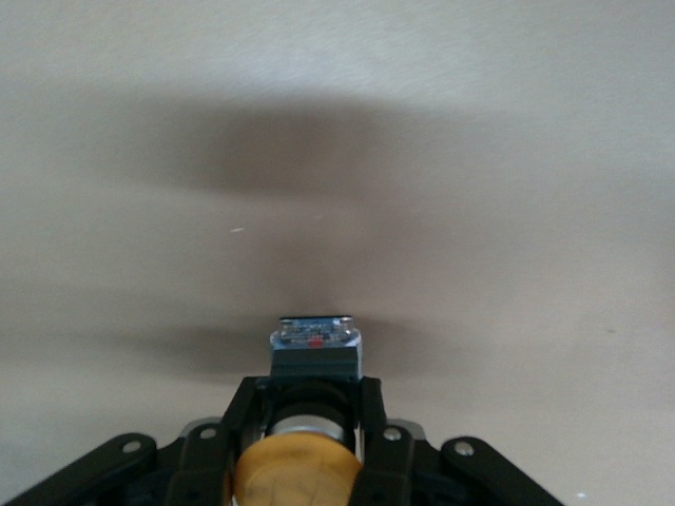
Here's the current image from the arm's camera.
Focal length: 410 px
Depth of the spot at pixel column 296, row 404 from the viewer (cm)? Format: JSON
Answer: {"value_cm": 13.4}
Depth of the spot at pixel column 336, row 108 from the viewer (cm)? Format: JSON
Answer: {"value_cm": 15.1}
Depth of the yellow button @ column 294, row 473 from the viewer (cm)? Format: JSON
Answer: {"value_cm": 10.6}
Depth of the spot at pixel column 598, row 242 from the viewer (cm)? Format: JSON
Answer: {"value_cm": 17.5}
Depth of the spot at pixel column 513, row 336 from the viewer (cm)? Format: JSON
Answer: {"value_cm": 18.9}
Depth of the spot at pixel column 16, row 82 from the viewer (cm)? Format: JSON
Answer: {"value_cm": 14.3}
